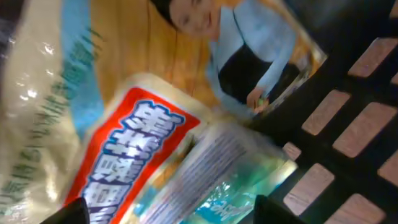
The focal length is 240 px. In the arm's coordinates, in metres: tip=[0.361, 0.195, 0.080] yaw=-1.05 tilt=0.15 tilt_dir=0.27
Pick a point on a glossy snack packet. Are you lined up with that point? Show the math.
Glossy snack packet: pixel (136, 141)
Where the gripper would land: (169, 178)
Error right in the image ≈ -0.014 m
Error up in the image ≈ 0.024 m
Image right, in the arm's axes = (cos(yaw), sin(yaw)) = (cos(-1.05), sin(-1.05)) = (0.498, -0.867)
Image up, in the arm's axes = (-sin(yaw), cos(yaw)) = (0.867, 0.498)
Move = error right · image right + error up · image up = -0.014 · (0.498, -0.867) + 0.024 · (0.867, 0.498) = (0.014, 0.024) m
New position = tip + move = (0.361, 0.195) + (0.014, 0.024) = (0.375, 0.219) m
Distance to move = √(0.014² + 0.024²) = 0.028 m
Lined up (within 0.02 m)? 0.028 ≥ 0.02, so no
